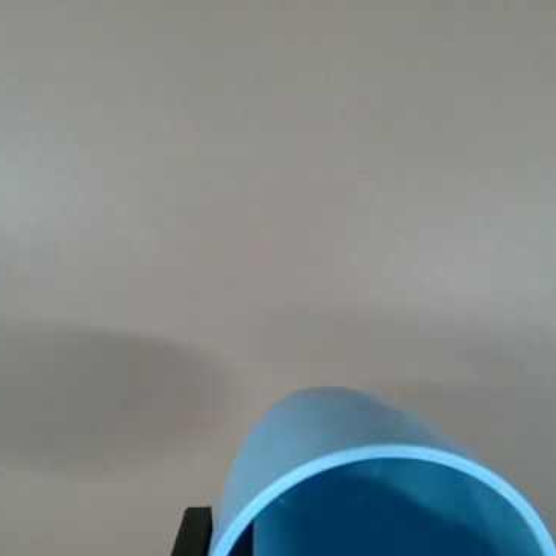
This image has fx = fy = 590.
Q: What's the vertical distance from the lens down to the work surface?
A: The camera is at 317 mm.
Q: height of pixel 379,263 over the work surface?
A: It's 0 mm up.
